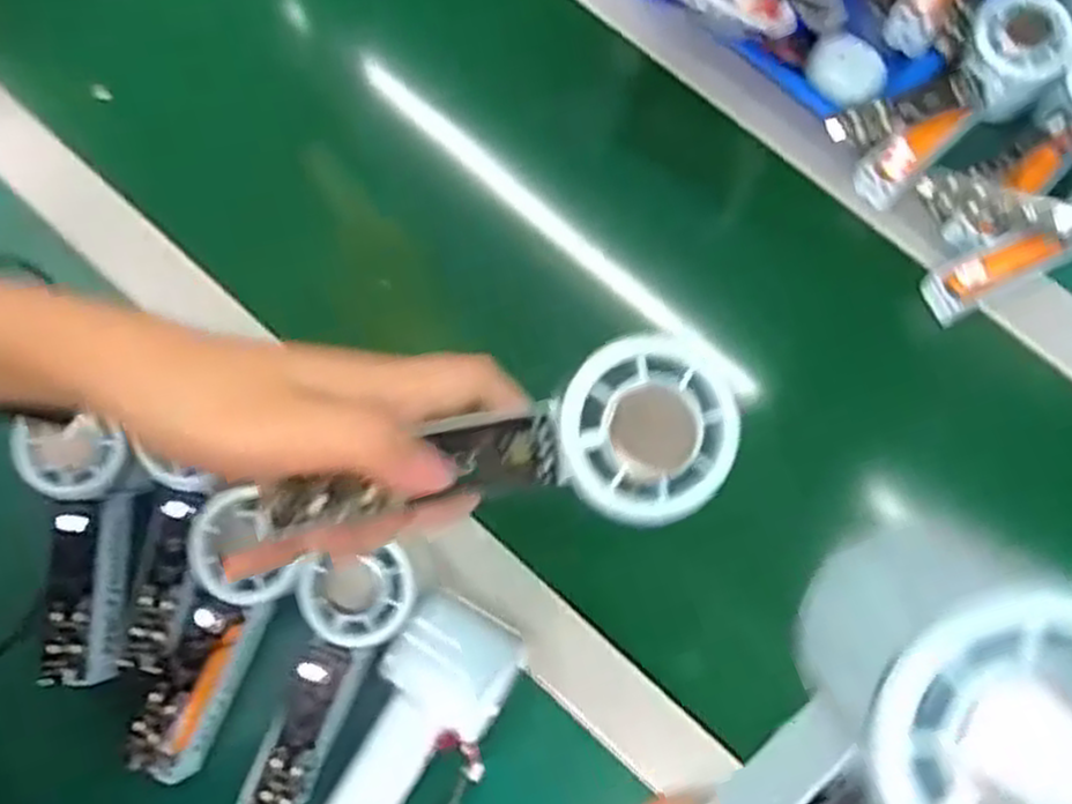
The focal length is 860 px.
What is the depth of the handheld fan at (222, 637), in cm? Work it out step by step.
Edges: (255, 490), (162, 785)
Physical size ≈ 15.5 cm
Apparent size = √((255 - 162)² + (785 - 490)²) = 309 px
Distance = focal length · physical size / apparent size = 860 · 15.5 / 309 = 43.1 cm
